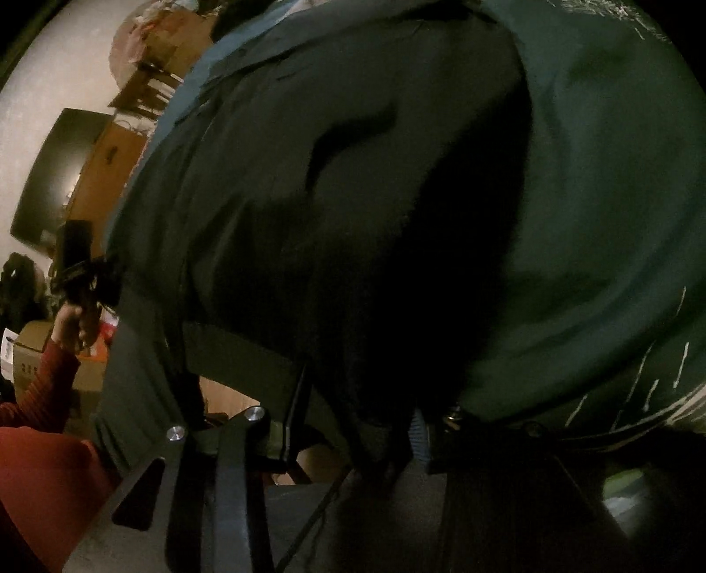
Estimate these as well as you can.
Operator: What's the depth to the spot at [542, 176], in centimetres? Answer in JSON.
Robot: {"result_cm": 8.8}
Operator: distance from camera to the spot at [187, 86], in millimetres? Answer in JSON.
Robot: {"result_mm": 499}
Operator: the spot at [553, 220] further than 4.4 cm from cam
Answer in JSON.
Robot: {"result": true}
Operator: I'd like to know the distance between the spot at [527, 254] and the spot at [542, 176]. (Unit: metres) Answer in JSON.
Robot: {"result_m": 0.038}
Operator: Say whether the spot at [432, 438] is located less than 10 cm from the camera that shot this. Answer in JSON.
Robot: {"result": true}
